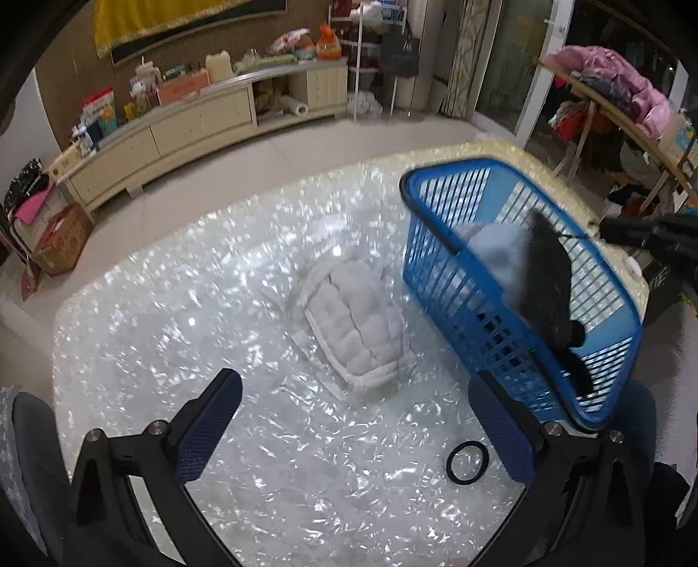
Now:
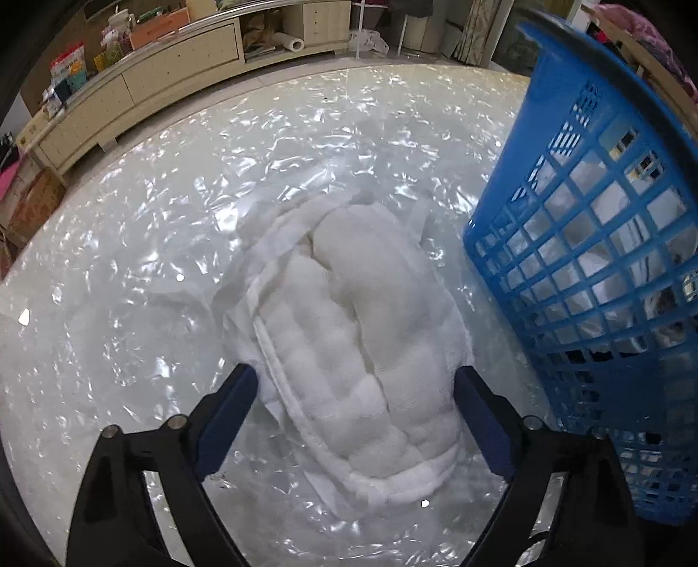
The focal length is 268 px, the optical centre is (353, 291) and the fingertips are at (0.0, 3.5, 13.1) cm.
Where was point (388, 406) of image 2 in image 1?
[362, 340]
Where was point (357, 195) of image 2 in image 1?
[349, 256]
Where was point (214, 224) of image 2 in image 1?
[278, 268]
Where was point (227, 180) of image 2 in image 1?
[282, 246]
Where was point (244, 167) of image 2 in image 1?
[291, 239]
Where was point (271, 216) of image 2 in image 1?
[310, 266]
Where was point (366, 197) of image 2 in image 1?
[354, 257]
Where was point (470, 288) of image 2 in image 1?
[406, 298]
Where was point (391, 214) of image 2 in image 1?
[366, 265]
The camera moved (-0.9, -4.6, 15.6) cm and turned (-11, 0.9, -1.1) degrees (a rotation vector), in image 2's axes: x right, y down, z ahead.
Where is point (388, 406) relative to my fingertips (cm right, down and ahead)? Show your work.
Match in image 1: (362, 340)
Lens distortion: small
With the camera's turn undone = (362, 340) rotated by (11, -0.9, 1.1) degrees = (357, 288)
Parallax in y = 288 - 406 = -118 px
Pixels from centre = 288 - 291 = -3 px
Depth = (focal length × move down - pixels from centre × move ahead) / parallax = (268 × (-4.6) - (-3) × 15.6) / (-118) = (-1232.8 - (-46.8)) / (-118) = -1186 / (-118) = 10.1 cm
Right of the camera ≈ 1.4 cm
Down from the camera ≈ 4.6 cm
From the fingertips = (right, down, depth) - fingertips = (1.4, 4.6, 10.1) - (0.0, 3.5, 13.1) = (1.4, 1.1, -3.0) cm
Between the fingers? maybe
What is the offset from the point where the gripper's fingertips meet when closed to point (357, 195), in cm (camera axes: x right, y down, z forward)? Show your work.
Match in image 1: (349, 256)
Lens distortion: too large to triangulate
Depth ≈ 13.9 cm
Right of the camera ≈ 0.2 cm
Down from the camera ≈ -5.2 cm
From the fingertips = (right, down, depth) - fingertips = (0.2, -5.2, 13.9) - (0.0, 3.5, 13.1) = (0.2, -8.7, 0.8) cm
Between the fingers? no
